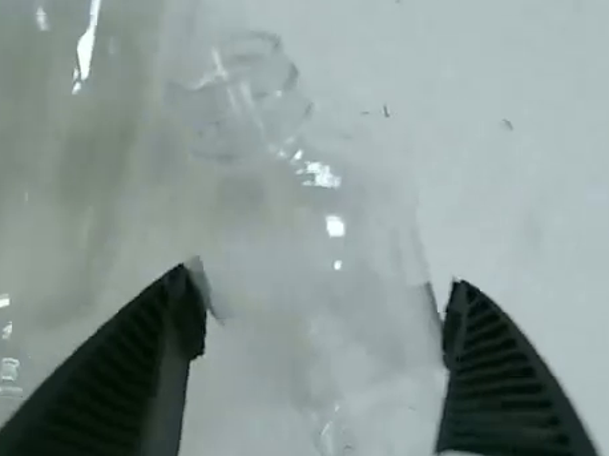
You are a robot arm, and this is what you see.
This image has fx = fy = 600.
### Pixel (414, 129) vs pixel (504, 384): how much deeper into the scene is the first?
Close to 1.6 inches.

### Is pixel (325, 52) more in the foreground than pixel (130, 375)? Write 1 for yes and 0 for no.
0

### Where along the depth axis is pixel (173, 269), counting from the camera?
Roughly 5.1 inches from the viewpoint.

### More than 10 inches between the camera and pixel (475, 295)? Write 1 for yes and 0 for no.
0

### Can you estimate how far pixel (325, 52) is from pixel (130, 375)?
3.1 inches or so.

